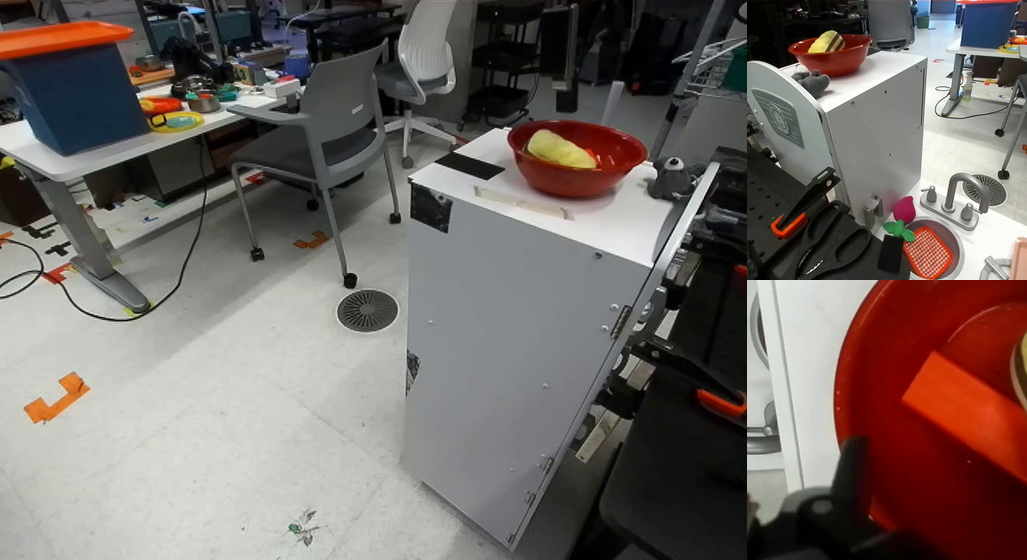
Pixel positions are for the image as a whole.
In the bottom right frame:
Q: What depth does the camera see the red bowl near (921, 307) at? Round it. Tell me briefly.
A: About 23 centimetres from the camera.
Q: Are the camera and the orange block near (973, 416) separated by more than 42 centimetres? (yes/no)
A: No.
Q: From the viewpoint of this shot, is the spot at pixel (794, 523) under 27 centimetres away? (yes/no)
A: Yes.
